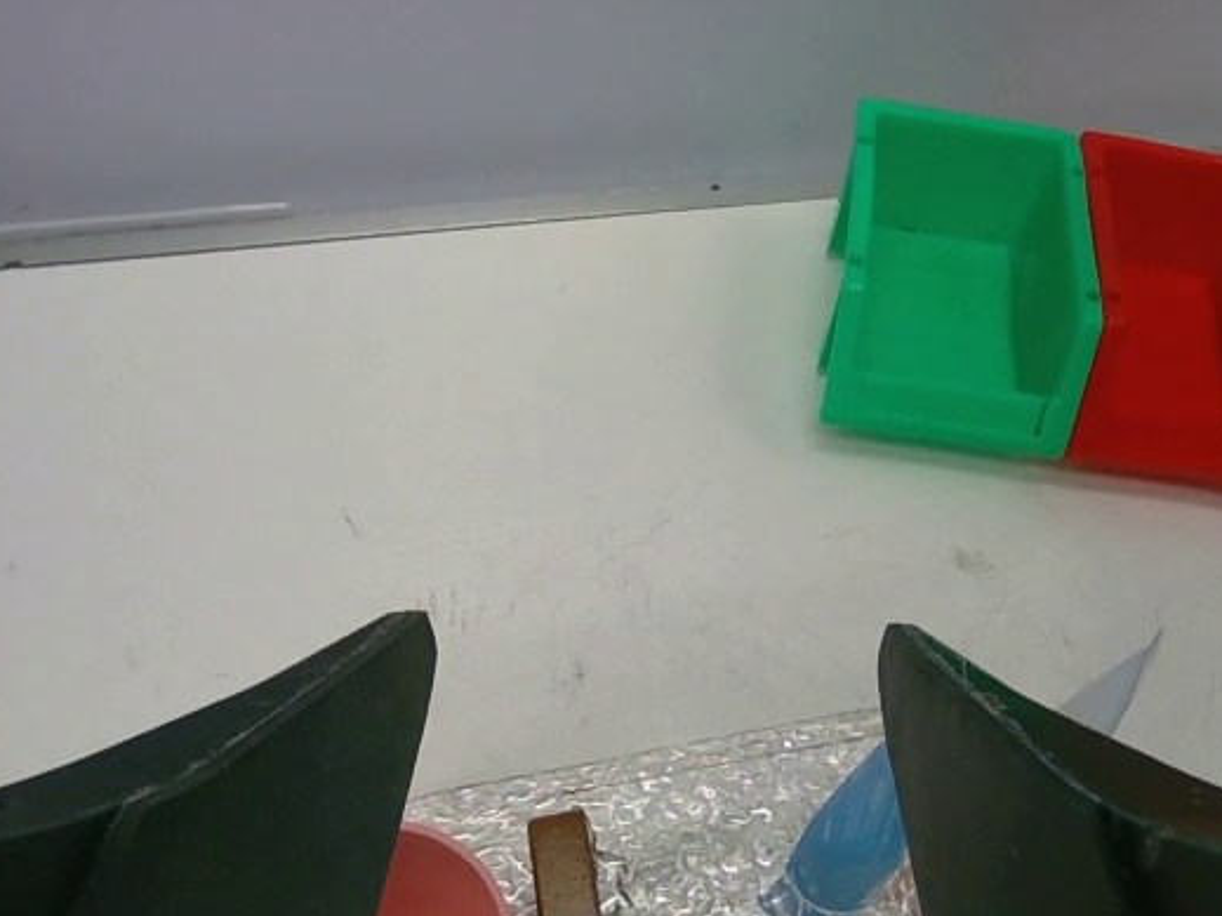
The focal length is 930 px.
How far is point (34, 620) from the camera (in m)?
0.400
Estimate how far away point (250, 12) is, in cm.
45.3
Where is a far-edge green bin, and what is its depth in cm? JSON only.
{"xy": [966, 316], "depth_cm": 52.3}
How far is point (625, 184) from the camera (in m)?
0.581
